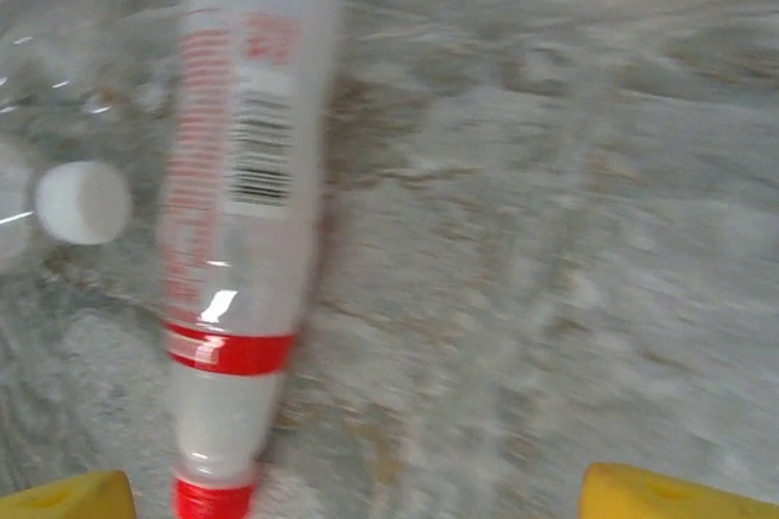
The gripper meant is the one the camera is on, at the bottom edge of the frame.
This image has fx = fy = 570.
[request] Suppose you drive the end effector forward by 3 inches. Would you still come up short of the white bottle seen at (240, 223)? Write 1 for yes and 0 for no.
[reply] 1
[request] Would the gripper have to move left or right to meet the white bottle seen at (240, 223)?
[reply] left
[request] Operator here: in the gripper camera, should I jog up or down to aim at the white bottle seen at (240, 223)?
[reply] up
